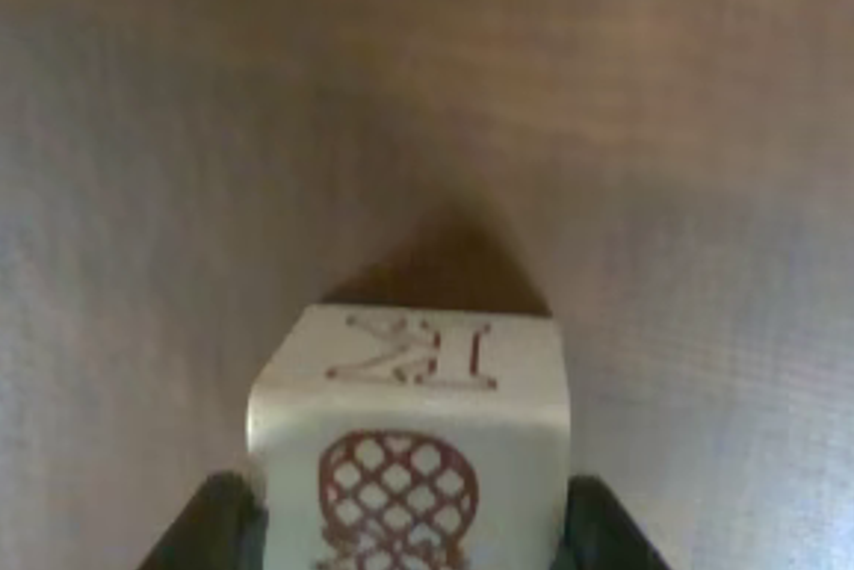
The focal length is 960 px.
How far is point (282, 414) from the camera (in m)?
0.088
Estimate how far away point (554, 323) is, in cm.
11.4
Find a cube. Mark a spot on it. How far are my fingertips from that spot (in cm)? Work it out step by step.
Where the fingertips would meet: at (400, 529), depth ≈ 9.5 cm
Cube: at (406, 411), depth ≈ 8.7 cm
Forward = object depth - fingertip depth = 8.7 - 9.5 = -0.8 cm
Right of the fingertips ≈ 0.1 cm
Down from the fingertips ≈ -1.4 cm
Distance = √(forward² + right² + down²) = √((-0.8)² + 0.1² + (-1.4)²) = 1.6 cm
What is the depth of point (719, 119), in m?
0.109
